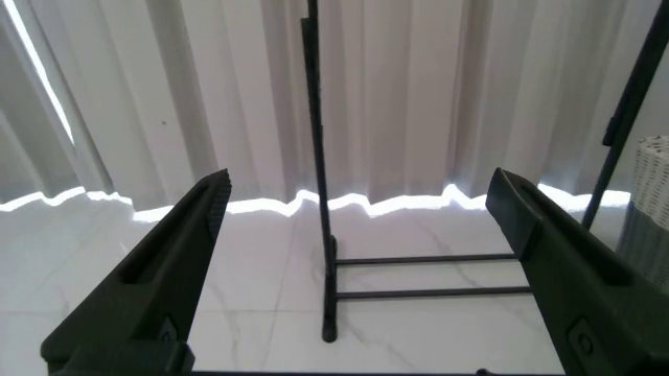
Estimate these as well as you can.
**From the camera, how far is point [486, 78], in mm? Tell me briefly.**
Along the camera's viewing axis, point [486, 78] is 1173 millimetres out.

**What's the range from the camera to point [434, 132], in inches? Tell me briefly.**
From where the picture was taken, point [434, 132] is about 50.7 inches away.

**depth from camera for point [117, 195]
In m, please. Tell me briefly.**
Point [117, 195] is at a depth of 1.510 metres.

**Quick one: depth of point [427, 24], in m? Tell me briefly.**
Along the camera's viewing axis, point [427, 24] is 1.106 metres out.

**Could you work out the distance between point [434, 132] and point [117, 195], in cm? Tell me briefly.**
Taking depth into account, point [434, 132] and point [117, 195] are 138.0 centimetres apart.

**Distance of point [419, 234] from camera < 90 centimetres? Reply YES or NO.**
NO.

